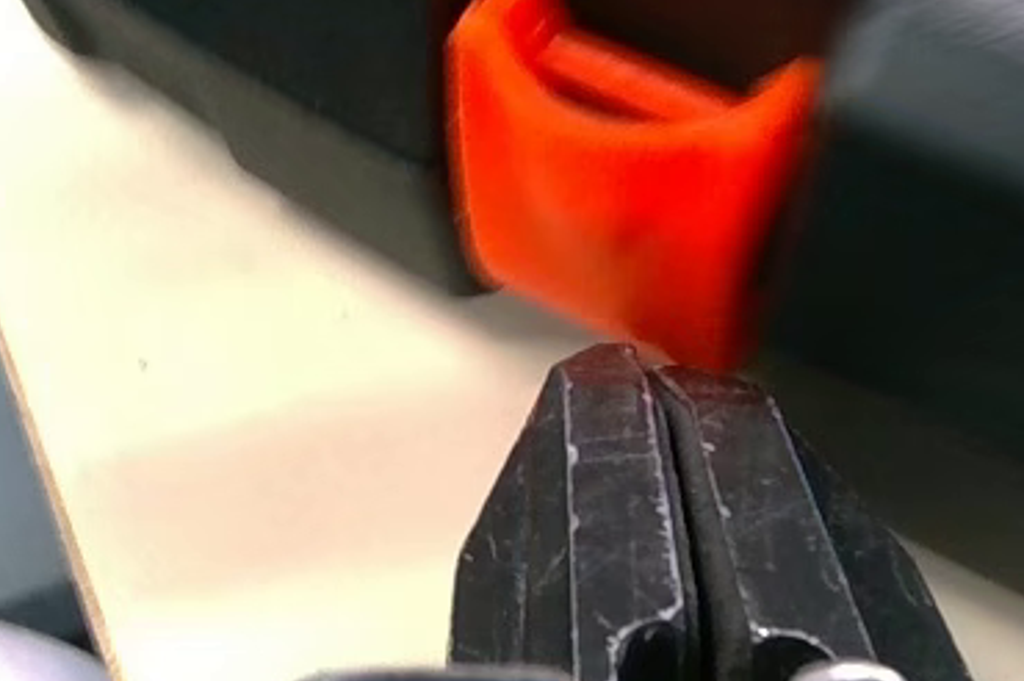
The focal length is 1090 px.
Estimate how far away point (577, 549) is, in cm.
6.6
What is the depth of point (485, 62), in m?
0.094
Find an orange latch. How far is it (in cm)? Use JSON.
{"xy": [621, 184], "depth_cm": 9.1}
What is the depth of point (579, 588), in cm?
6.3
